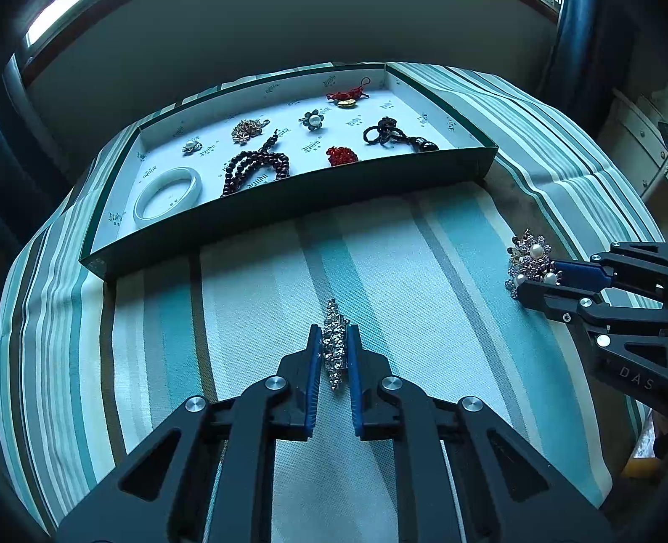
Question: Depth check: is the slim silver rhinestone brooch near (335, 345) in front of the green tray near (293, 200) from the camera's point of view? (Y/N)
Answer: Y.

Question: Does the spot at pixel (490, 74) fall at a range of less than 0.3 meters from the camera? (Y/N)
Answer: N.

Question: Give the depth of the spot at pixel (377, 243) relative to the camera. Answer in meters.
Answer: 0.157 meters.

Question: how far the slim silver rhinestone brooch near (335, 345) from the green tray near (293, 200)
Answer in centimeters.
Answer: 8.8 centimeters.

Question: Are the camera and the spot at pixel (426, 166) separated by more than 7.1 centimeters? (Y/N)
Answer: Y.

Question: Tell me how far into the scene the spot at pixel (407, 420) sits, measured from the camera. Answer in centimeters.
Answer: 6.1 centimeters.

